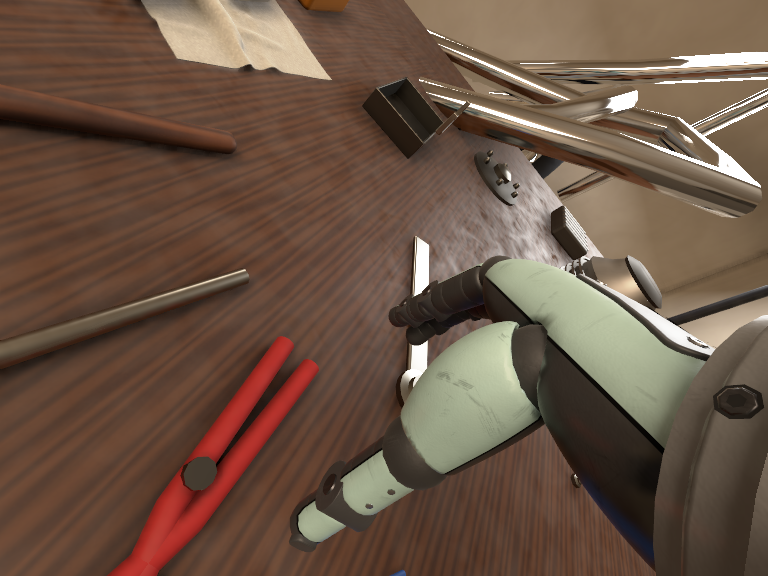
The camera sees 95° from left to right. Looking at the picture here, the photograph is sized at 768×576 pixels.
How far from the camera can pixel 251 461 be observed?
25.6 centimetres

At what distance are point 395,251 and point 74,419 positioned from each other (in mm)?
391

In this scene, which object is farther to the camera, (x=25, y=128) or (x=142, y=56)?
(x=142, y=56)

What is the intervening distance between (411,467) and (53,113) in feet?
1.204

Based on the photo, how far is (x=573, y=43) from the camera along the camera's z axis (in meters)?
2.145

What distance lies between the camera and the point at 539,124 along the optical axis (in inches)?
35.45

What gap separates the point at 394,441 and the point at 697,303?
327.8 centimetres

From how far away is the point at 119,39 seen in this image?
366mm

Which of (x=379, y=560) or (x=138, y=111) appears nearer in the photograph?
(x=379, y=560)

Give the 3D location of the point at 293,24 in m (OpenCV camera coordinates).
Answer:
(-0.163, -0.473, 0.631)

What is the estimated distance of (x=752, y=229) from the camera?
2.349 meters

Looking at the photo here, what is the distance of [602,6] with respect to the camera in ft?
6.600

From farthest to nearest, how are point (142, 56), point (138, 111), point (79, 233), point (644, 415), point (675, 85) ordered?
point (675, 85), point (142, 56), point (138, 111), point (79, 233), point (644, 415)

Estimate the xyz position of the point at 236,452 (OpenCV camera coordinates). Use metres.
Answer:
(-0.105, 0.117, 0.250)

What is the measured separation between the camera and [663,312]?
264.8 centimetres

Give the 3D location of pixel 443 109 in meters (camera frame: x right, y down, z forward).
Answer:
(0.161, -0.484, 0.954)

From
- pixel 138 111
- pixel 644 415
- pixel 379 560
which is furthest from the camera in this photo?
pixel 138 111

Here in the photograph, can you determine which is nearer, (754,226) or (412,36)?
(412,36)

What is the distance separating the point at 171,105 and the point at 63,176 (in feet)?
0.483

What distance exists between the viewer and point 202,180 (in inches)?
13.95

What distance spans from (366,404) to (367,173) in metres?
0.367

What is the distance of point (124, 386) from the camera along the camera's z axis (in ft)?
0.782

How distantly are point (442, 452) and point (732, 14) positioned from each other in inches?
116.11
